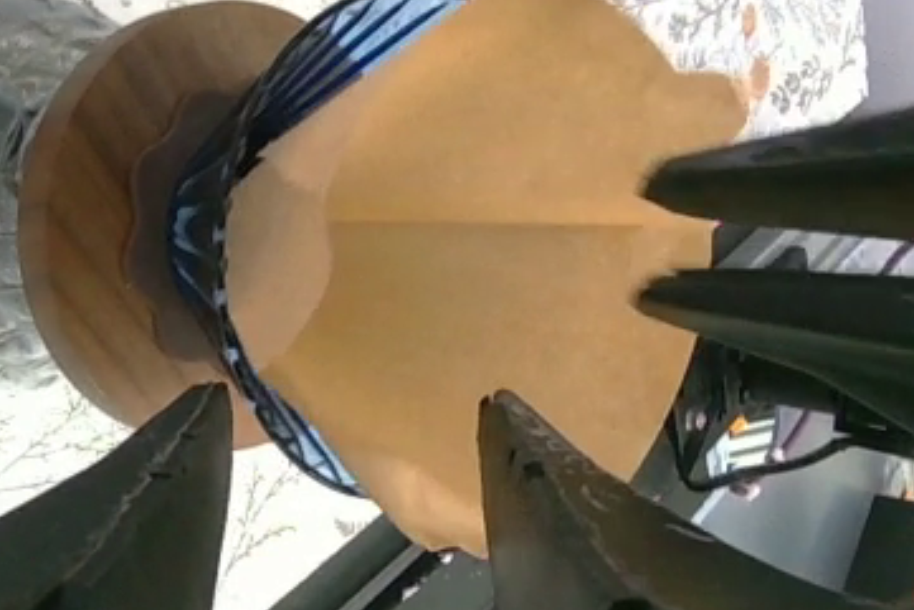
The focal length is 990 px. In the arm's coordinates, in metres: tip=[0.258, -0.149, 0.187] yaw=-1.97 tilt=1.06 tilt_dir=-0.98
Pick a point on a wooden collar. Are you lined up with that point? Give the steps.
Wooden collar: at (94, 203)
Where the gripper would land, going straight down: (301, 395)
Error right in the picture ≈ -0.005 m
Error up in the picture ≈ 0.030 m
Picture right, in the arm's axes = (cos(yaw), sin(yaw)) = (cos(-1.97), sin(-1.97)) = (-0.389, -0.921)
Picture up, in the arm's axes = (-sin(yaw), cos(yaw)) = (0.921, -0.389)
Move = error right × picture right + error up × picture up = -0.005 × (-0.389, -0.921) + 0.030 × (0.921, -0.389) = (0.030, -0.007) m
New position = tip + move = (0.258, -0.149) + (0.030, -0.007) = (0.288, -0.156) m
Distance to move = √(0.030² + (-0.007)²) = 0.031 m
Lined up (within 0.02 m)? 0.031 ≥ 0.02, so no
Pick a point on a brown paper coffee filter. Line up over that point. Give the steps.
Brown paper coffee filter: at (487, 297)
Where the gripper would land, going straight down: (301, 395)
Error right in the picture ≈ 0.041 m
Error up in the picture ≈ 0.014 m
Picture right, in the arm's axes = (cos(yaw), sin(yaw)) = (cos(-1.97), sin(-1.97)) = (-0.389, -0.921)
Picture up, in the arm's axes = (-sin(yaw), cos(yaw)) = (0.921, -0.389)
Move = error right × picture right + error up × picture up = 0.041 × (-0.389, -0.921) + 0.014 × (0.921, -0.389) = (-0.003, -0.043) m
New position = tip + move = (0.258, -0.149) + (-0.003, -0.043) = (0.255, -0.192) m
Distance to move = √((-0.003)² + (-0.043)²) = 0.043 m
Lined up to begin with (within 0.02 m)? 0.043 ≥ 0.02, so no
